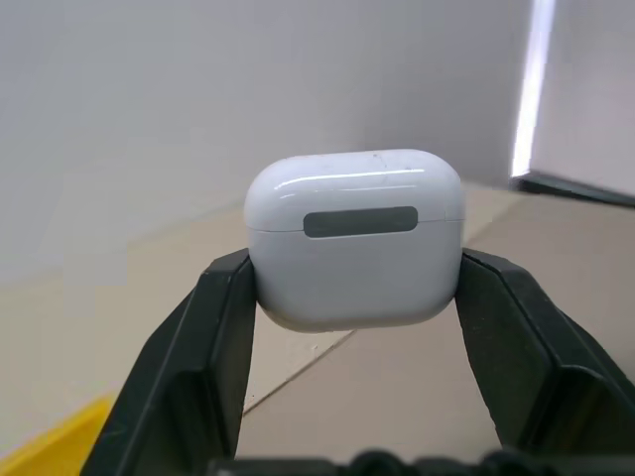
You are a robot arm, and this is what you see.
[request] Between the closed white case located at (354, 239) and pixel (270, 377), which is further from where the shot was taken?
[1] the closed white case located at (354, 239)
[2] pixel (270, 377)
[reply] 2
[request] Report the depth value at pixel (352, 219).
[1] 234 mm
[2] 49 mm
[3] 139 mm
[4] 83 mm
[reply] 4
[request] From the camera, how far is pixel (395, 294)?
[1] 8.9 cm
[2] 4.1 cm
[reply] 1
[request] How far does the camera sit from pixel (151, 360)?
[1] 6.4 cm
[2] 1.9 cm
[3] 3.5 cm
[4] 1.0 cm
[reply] 1
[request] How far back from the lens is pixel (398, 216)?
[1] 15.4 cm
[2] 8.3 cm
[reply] 2
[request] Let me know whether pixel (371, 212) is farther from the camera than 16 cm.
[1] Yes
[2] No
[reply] 2
